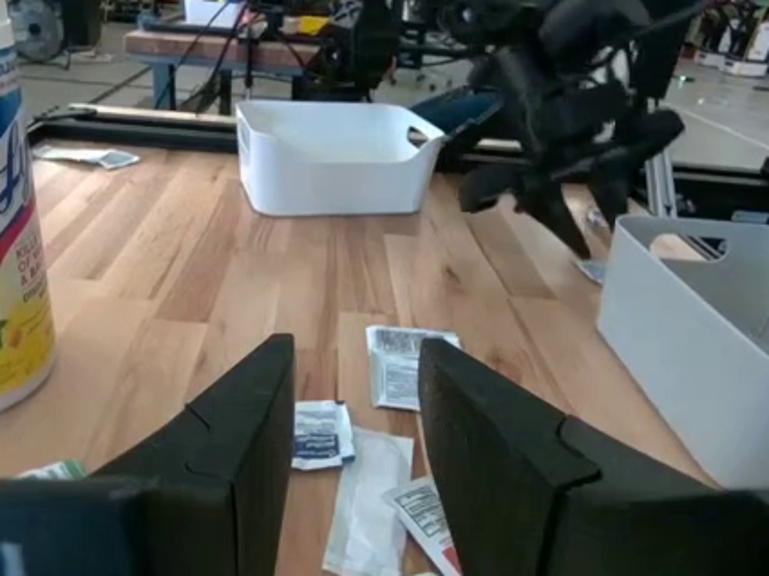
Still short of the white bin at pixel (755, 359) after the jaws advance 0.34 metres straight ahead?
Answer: no
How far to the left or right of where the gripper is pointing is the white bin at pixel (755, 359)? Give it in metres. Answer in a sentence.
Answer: The sideways correction needed to align the end effector with the white bin at pixel (755, 359) is 0.194 metres right.
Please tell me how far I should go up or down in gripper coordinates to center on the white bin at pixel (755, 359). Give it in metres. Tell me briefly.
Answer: Move 0.077 metres down.
